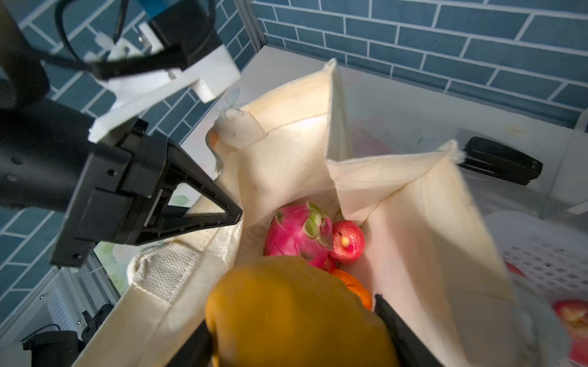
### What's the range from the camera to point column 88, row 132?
10.8 centimeters

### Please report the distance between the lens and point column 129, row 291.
14.8 centimeters

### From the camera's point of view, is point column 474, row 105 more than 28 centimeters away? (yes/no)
yes

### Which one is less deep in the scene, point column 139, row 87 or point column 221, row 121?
point column 139, row 87

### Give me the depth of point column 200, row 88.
12.6 centimeters

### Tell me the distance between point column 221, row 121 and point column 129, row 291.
13.7 centimeters

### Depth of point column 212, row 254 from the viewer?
17.7 centimeters

